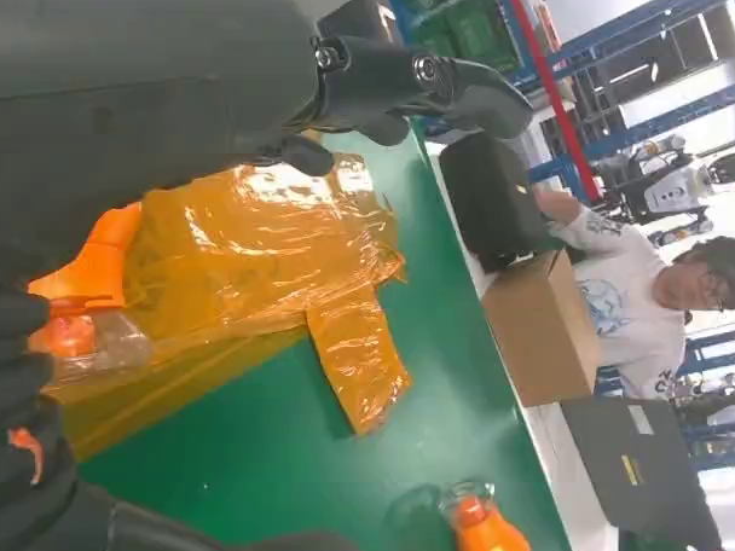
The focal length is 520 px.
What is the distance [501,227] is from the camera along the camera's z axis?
881 mm

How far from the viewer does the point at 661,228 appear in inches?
114.29

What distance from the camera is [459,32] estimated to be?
2.54 meters

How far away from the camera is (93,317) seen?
0.788 feet

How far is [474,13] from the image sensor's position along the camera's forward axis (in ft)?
8.26
